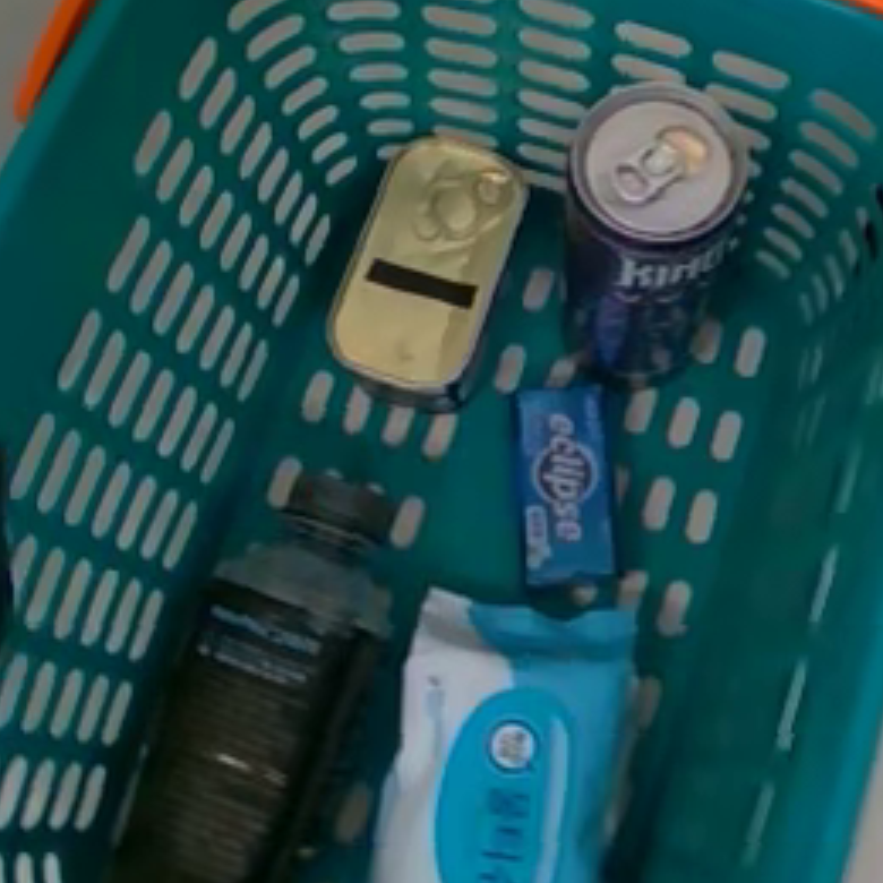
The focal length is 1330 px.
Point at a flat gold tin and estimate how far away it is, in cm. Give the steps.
Position in the image: (426, 263)
Edge pixels: (380, 386), (476, 146)
Span in the image = sqrt((476 - 380)^2 + (386 - 146)^2) = 258 px
Physical span ≈ 10.2 cm
Distance from the camera = focal length * physical span / span in the image = 1330 * 10.2 / 258 = 52.6 cm
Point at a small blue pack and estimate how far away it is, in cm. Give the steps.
Position in the image: (562, 483)
Edge pixels: (556, 390), (571, 583)
Span in the image = sqrt((571 - 556)^2 + (583 - 390)^2) = 194 px
Physical span ≈ 7.4 cm
Distance from the camera = focal length * physical span / span in the image = 1330 * 7.4 / 194 = 50.7 cm
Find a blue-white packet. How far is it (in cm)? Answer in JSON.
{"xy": [507, 813], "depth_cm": 43.9}
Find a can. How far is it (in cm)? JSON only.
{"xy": [650, 236], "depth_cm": 40.2}
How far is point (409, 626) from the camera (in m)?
0.507
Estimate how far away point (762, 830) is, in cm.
34.6
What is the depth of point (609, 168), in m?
0.409
